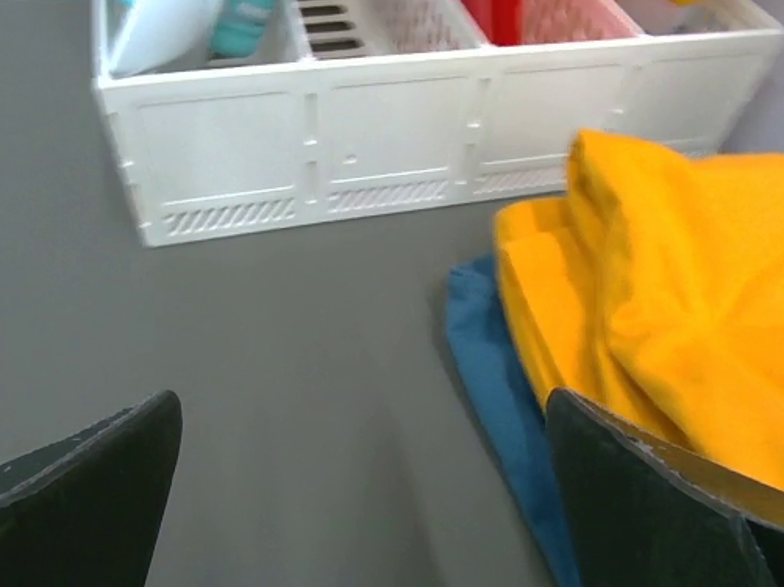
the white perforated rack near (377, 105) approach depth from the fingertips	16.7 centimeters
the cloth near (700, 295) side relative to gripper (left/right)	right
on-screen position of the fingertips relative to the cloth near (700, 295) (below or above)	below
